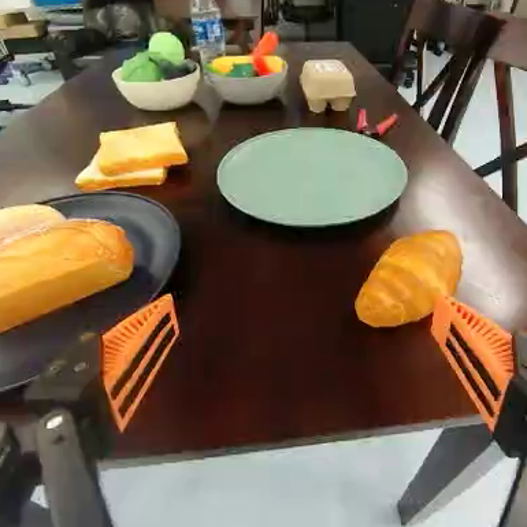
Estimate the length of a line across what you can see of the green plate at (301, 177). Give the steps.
Physical size ≈ 25.1 cm
Endpoints: (218, 182), (406, 172)
Size in pixels = √((406 − 218)² + (182 − 172)²) = 188 px
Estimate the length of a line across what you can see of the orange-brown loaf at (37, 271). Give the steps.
Physical size ≈ 6.3 cm
Endpoints: (23, 237), (53, 309)
Size in pixels = √((53 − 23)² + (309 − 237)²) = 78 px
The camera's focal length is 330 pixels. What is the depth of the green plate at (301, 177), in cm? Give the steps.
Distance from the camera = focal length × physical size / size in pixels = 330 × 25.1 / 188 = 44.1 cm
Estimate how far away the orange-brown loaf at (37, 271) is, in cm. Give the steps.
Distance from the camera = focal length × physical size / size in pixels = 330 × 6.3 / 78 = 26.7 cm
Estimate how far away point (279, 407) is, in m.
0.228
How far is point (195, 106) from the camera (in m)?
0.671
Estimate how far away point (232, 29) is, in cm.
109.1
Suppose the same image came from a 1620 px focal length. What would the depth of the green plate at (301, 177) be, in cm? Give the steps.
Distance from the camera = focal length × physical size / size in pixels = 1620 × 25.1 / 188 = 216.3 cm
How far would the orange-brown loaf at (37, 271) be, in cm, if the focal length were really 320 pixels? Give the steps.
Distance from the camera = focal length × physical size / size in pixels = 320 × 6.3 / 78 = 25.8 cm
